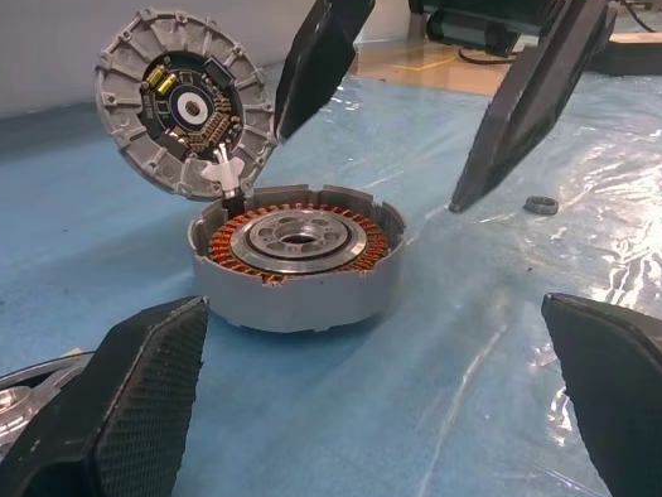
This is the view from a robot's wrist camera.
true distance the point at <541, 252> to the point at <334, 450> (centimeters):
17.0
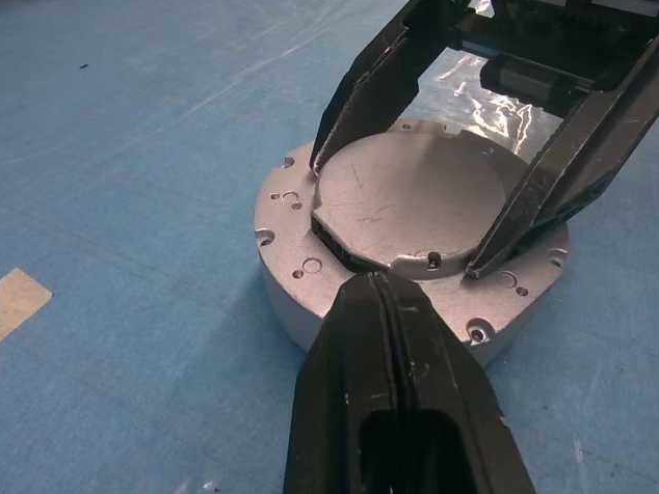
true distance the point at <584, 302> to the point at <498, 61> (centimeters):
9.1
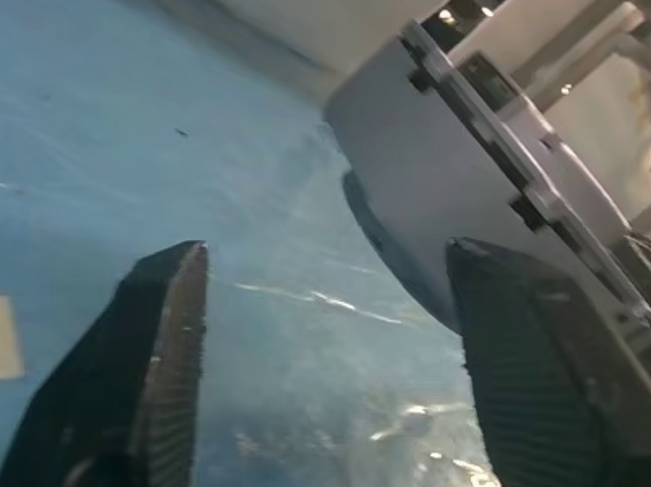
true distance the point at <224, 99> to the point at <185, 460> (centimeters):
40.1
